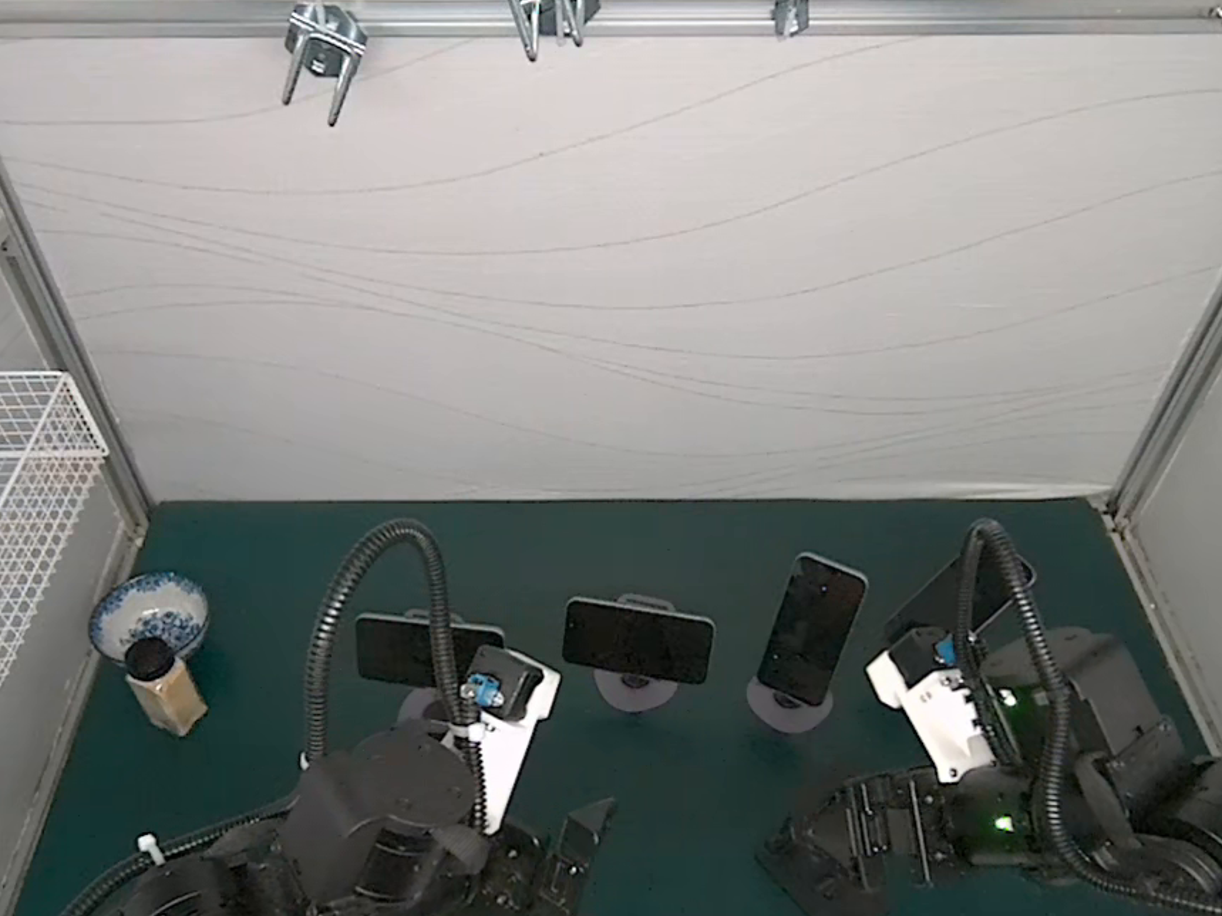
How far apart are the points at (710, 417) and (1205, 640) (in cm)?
61.3
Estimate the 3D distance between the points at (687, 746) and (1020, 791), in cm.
52.4
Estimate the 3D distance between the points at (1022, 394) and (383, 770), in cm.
96.0
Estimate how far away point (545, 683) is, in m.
0.549
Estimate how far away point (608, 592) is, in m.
1.016
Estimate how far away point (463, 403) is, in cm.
115.4
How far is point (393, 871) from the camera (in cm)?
44.7
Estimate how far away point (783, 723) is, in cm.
105.4
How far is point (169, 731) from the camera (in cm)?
102.8
